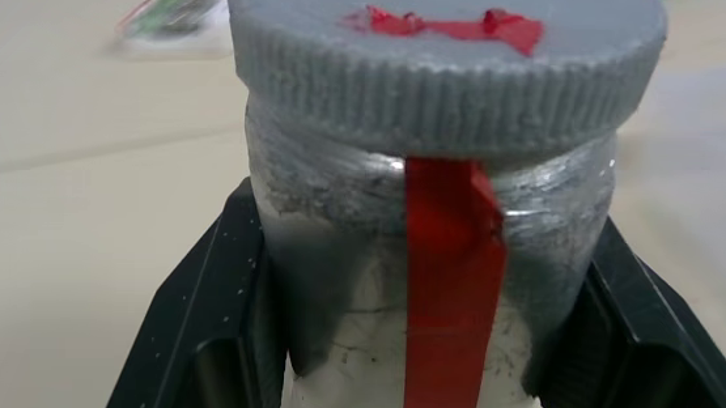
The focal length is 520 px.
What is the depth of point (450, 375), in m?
0.062
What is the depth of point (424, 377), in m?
0.062
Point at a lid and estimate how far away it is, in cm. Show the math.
Pixel: (448, 33)
Edge pixels: (234, 41), (662, 41)
Size in the image = 662 − 234 = 428 px
Physical size ≈ 4.7 cm
Distance = focal length × physical size ÷ size in the image = 520 × 4.7 ÷ 428 = 5.7 cm
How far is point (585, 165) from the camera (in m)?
0.056
